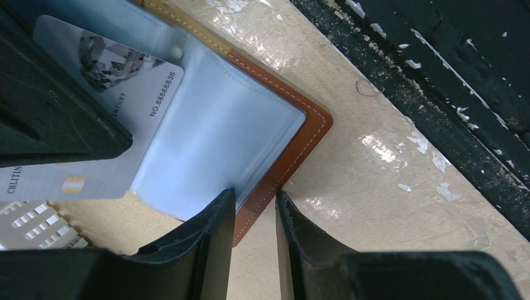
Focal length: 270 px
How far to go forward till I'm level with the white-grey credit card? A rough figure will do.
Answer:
2 centimetres
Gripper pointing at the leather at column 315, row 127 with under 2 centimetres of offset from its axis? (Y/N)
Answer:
N
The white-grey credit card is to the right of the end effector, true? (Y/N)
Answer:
N
